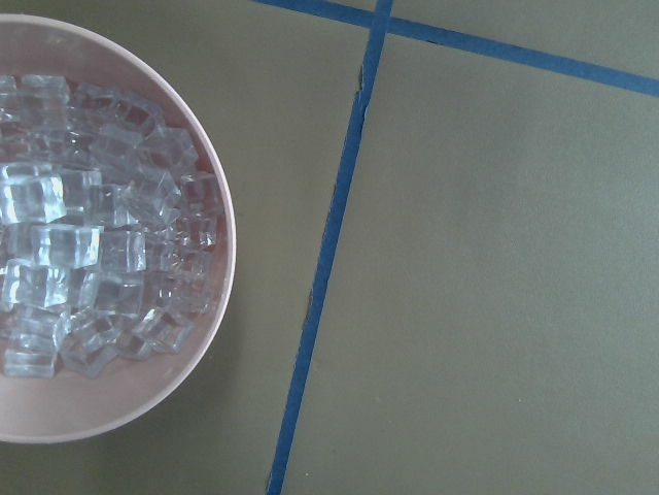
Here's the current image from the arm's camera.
**Question:** Find the depth of the surface at (417, 45). [cm]
**Answer:** 30.5cm

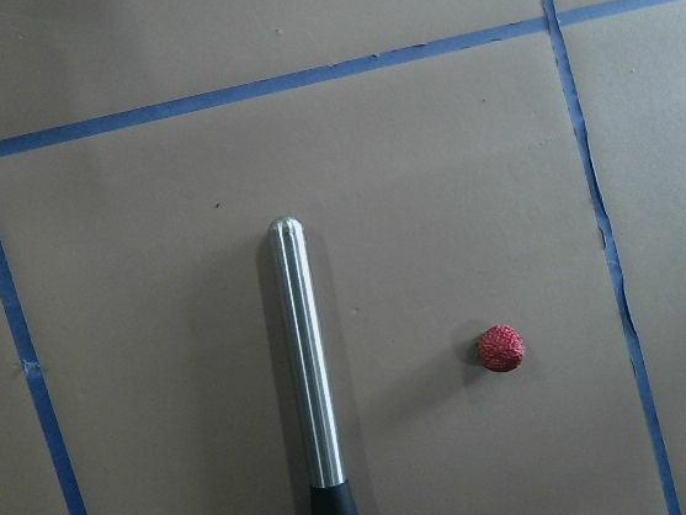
**Question:** Find the depth of the surface at (304, 142). [cm]
**Answer:** 38.4cm

